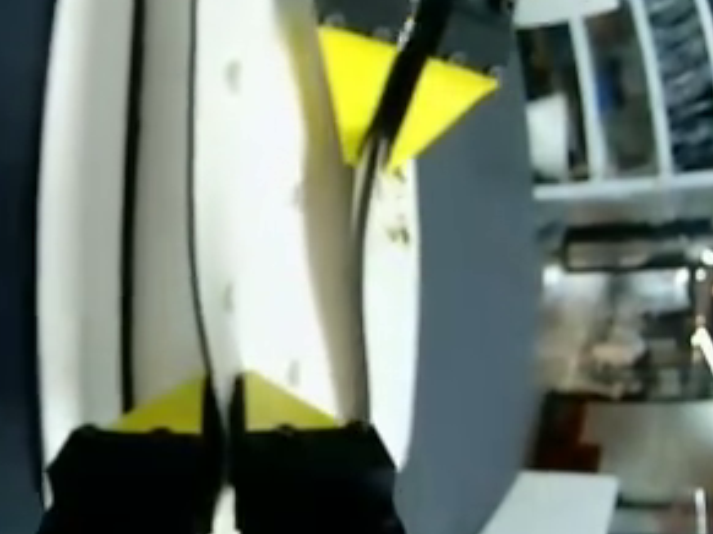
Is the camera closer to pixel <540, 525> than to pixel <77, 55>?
no

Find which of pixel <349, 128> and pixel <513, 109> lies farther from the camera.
pixel <513, 109>

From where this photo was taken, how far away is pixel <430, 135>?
14.9 cm

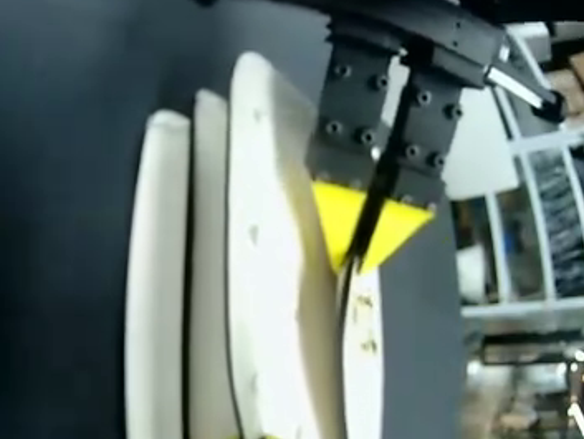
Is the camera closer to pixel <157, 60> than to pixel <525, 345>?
yes

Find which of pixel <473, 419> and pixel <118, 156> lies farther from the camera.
pixel <473, 419>

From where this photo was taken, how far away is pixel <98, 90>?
13.7 cm

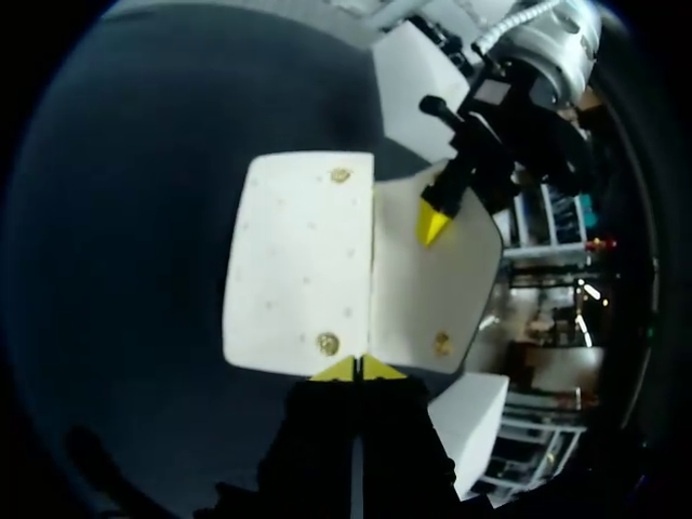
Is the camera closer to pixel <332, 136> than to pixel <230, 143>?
no

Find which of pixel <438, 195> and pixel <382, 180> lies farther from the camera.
pixel <382, 180>

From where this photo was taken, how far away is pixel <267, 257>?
18.5 cm

